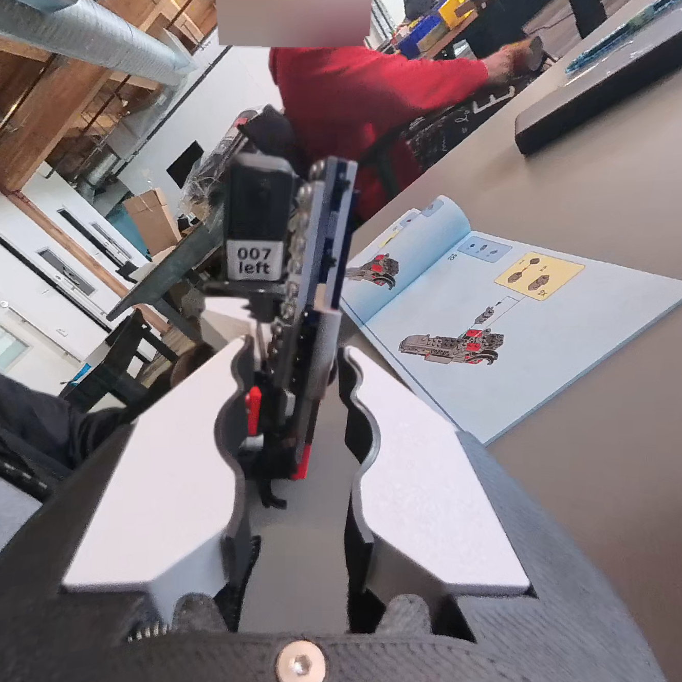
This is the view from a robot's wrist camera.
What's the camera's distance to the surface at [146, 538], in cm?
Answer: 6.3 centimeters
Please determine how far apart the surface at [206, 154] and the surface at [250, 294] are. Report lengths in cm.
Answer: 174.2 centimeters
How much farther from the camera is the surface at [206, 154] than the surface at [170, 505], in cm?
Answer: 168.7 centimeters
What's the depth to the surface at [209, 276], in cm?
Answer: 282.5 centimeters
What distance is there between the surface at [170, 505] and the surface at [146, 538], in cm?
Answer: 0.7 centimeters
